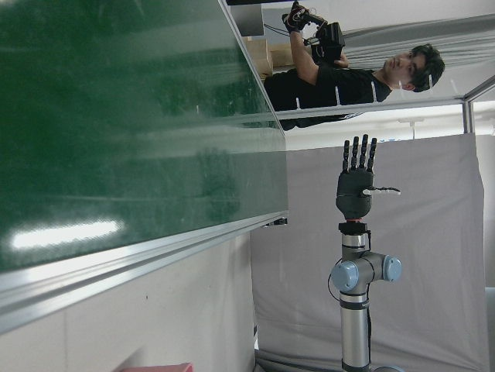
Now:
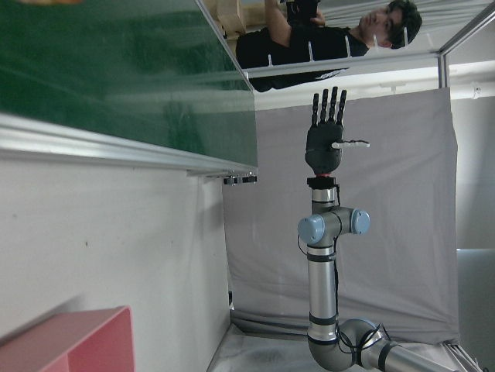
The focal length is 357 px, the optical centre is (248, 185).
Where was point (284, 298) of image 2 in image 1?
[310, 338]
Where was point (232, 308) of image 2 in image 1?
[257, 347]
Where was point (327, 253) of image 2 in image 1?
[360, 300]
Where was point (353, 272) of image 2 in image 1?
[380, 314]
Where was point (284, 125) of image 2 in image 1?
[311, 168]
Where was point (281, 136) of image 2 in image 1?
[309, 177]
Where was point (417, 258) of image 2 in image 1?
[444, 302]
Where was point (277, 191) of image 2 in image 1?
[304, 231]
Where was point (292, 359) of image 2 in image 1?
out of view
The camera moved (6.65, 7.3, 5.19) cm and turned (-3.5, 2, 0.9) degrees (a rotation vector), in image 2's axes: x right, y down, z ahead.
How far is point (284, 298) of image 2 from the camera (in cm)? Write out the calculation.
Same point in image 1: (310, 338)
Lens distortion: small
Corrected for the turn = (310, 338) rotated by (3.5, -2, -0.9) degrees = (298, 311)
Shift in x = 298 − 284 = 14 px
Pixels from centre = 298 − 248 = 50 px
Depth = (focal length × move right − pixels from centre × move ahead) / shift = (357 × 6.65 − 50 × 5.19) / 14 = (2374.05 − 259.5) / 14 = 2114.55 / 14 = 151.0 cm
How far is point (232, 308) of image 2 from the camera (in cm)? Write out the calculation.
Same point in image 1: (257, 347)
Lens distortion: small
Corrected for the turn = (257, 347) rotated by (3.5, -2, -0.9) degrees = (247, 321)
Shift in x = 247 − 232 = 15 px
Pixels from centre = 247 − 248 = -1 px
Depth = (focal length × move right − pixels from centre × move ahead) / shift = (357 × 6.65 − (-1) × 5.19) / 15 = (2374.05 − (-5.19)) / 15 = 2379.24 / 15 = 158.6 cm
